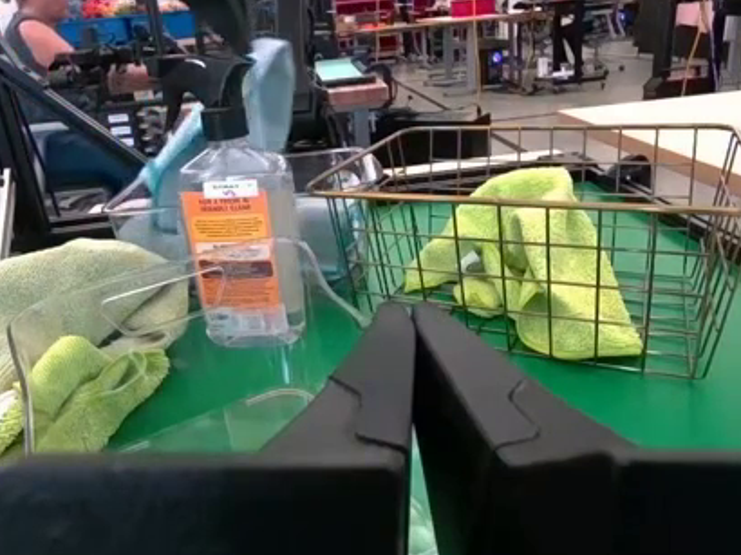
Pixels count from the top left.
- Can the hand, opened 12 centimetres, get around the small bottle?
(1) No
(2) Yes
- 2
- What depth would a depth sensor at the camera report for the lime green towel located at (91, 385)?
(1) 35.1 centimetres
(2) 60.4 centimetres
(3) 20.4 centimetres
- 1
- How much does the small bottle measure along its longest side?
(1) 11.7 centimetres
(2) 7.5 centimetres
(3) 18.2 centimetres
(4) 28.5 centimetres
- 3
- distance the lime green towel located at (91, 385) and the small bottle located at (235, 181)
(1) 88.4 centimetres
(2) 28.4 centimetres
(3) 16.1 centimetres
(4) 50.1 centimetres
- 3
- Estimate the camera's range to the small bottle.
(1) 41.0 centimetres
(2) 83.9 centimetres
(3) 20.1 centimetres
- 1
